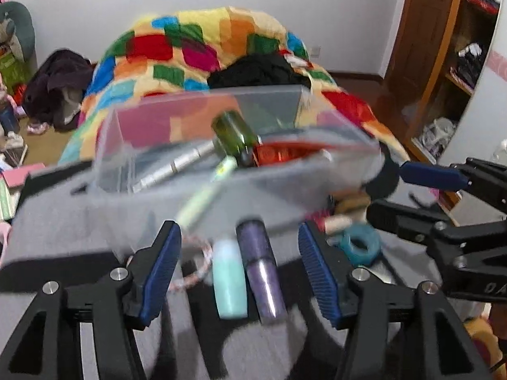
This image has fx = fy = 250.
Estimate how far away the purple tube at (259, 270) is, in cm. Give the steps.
Physical size ~ 2.3 cm
Edge pixels: (246, 274), (276, 266)
Size in the image = sqrt((276 - 246)**2 + (274 - 266)**2) = 31 px
Depth = focal length * physical size / size in the image = 250 * 2.3 / 31 = 18.5 cm
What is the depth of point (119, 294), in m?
0.063
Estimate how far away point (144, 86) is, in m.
0.607
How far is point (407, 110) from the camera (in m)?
1.587
